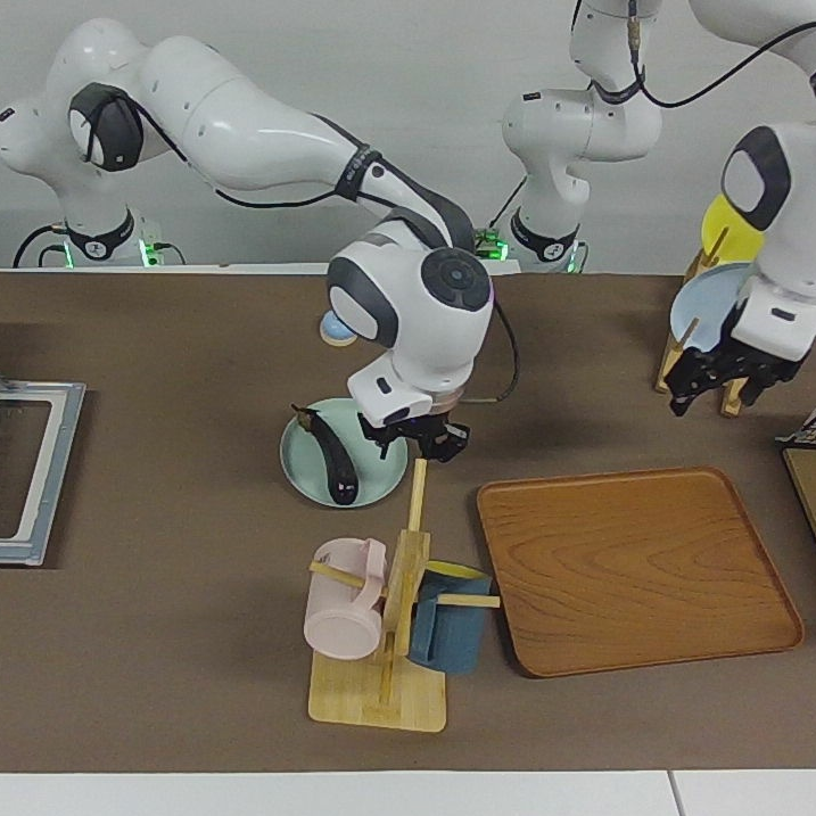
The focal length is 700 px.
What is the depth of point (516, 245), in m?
1.342
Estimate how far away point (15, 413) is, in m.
1.061
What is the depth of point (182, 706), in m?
0.824
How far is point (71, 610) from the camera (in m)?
0.887
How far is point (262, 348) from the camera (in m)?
1.148
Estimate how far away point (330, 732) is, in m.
0.808
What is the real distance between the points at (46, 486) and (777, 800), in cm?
95.8
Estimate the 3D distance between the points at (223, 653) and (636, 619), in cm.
52.1
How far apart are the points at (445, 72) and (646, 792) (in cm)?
145.0
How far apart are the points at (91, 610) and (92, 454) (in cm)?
23.7
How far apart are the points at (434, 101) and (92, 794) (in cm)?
153.5
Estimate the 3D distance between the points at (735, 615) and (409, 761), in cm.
46.5
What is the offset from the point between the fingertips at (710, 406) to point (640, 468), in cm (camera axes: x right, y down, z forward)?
-0.8, 8.9, 16.9
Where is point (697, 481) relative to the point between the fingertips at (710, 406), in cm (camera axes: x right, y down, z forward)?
6.9, 10.7, 15.9
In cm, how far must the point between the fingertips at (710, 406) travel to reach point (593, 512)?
21.3
